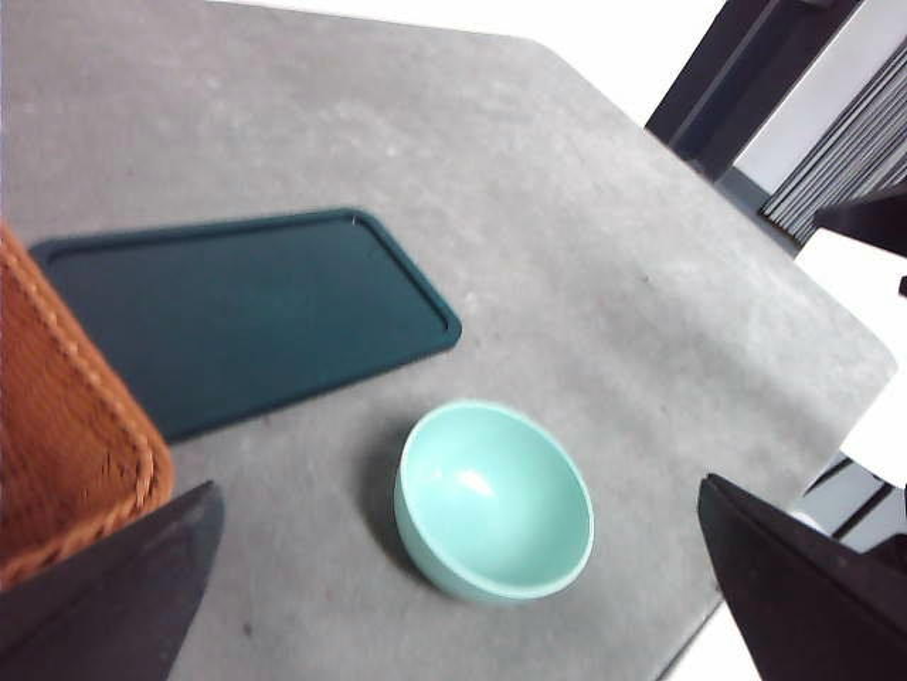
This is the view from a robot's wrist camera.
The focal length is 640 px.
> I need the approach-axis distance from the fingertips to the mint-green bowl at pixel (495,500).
0.247 metres
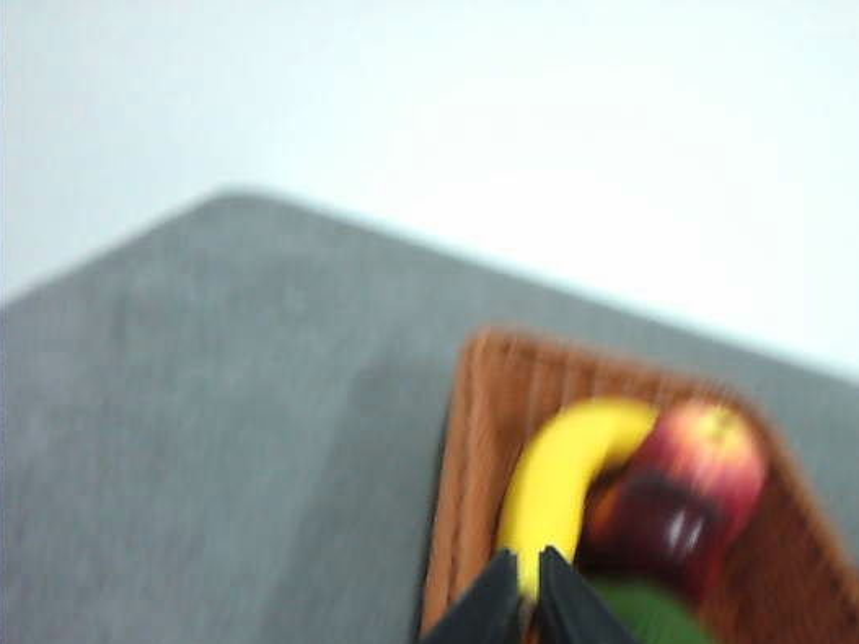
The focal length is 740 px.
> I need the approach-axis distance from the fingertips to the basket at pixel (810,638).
0.165 metres
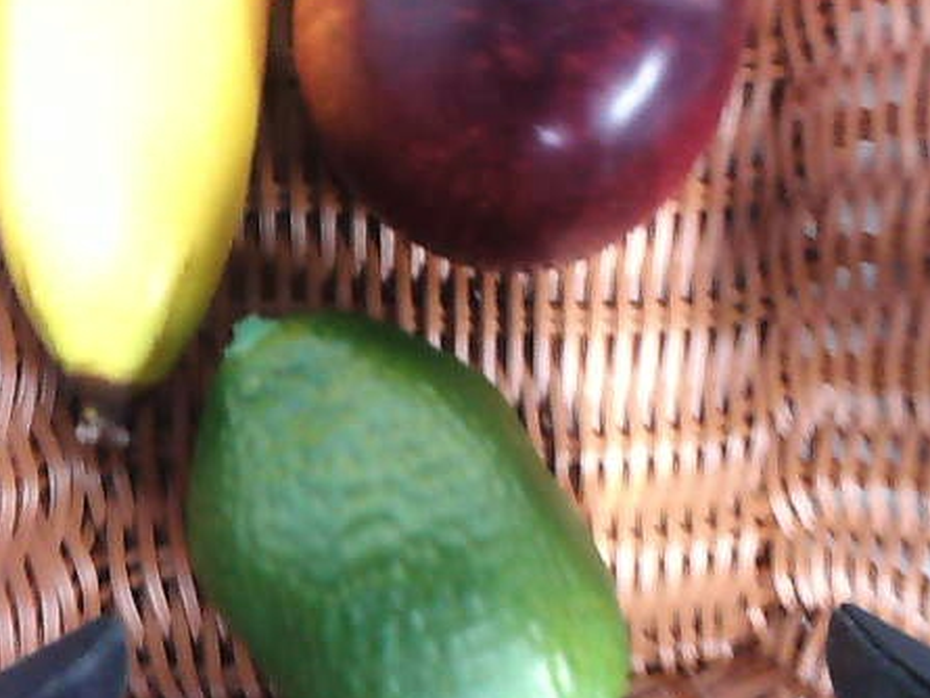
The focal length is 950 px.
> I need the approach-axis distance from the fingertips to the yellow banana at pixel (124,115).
0.035 metres
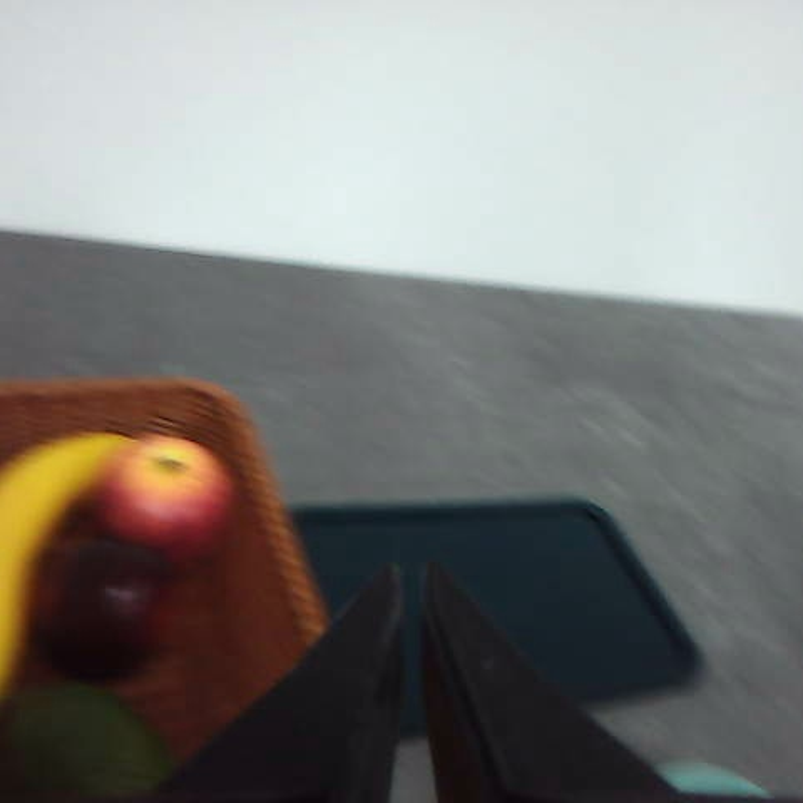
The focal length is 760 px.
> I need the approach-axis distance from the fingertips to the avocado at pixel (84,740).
0.122 metres
